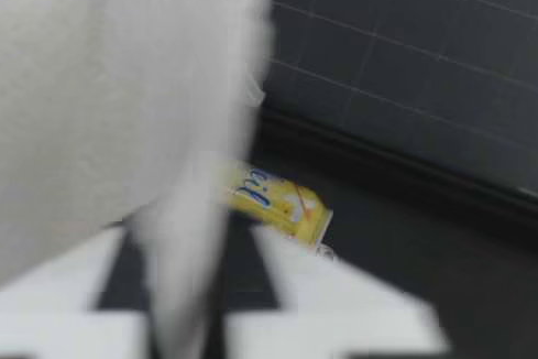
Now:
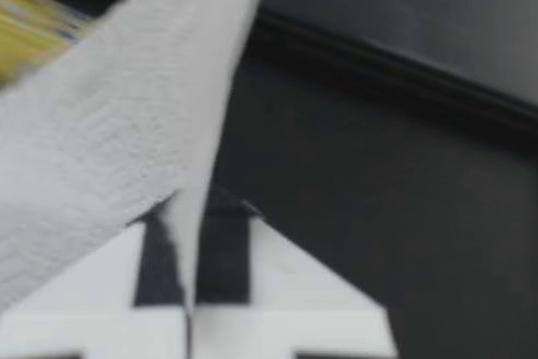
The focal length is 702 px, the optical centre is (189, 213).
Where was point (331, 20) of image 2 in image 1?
[482, 169]
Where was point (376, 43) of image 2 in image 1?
[527, 192]
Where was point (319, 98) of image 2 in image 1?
[474, 246]
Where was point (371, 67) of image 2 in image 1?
[523, 215]
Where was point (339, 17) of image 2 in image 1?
[489, 166]
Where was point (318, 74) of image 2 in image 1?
[471, 221]
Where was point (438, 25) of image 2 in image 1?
out of view
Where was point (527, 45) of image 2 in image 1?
out of view
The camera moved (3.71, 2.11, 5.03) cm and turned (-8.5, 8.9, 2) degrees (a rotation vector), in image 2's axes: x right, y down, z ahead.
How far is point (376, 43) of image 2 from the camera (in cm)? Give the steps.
Match in image 1: (527, 192)
Lens distortion: small
Corrected for the turn = (527, 192) rotated by (8.5, -8.9, -2) degrees = (403, 81)
Parallax in y = 81 - 43 = 38 px
Pixels from centre = 81 - 213 = -132 px
Depth = (focal length * move down - pixels from centre * move ahead) / parallax = (702 * 2.11 - (-132) * 5.03) / 38 = (1481.22 - (-663.96)) / 38 = 2145.18 / 38 = 56.5 cm
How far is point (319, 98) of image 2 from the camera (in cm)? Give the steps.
Match in image 1: (474, 246)
Lens distortion: small
Corrected for the turn = (474, 246) rotated by (8.5, -8.9, -2) degrees = (354, 135)
Parallax in y = 135 - 98 = 37 px
Pixels from centre = 135 - 213 = -78 px
Depth = (focal length * move down - pixels from centre * move ahead) / parallax = (702 * 2.11 - (-78) * 5.03) / 37 = (1481.22 - (-392.34)) / 37 = 1873.56 / 37 = 50.6 cm
